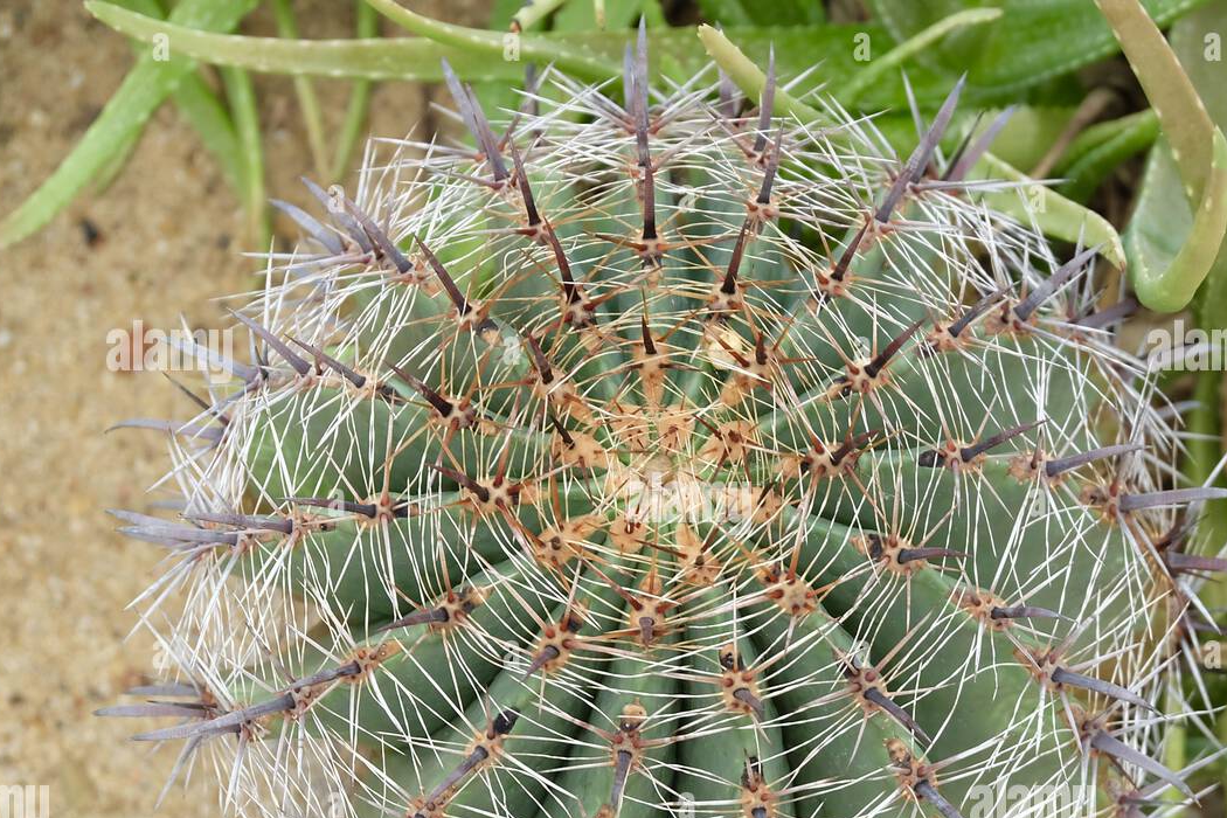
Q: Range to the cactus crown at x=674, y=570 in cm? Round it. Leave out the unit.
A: 54
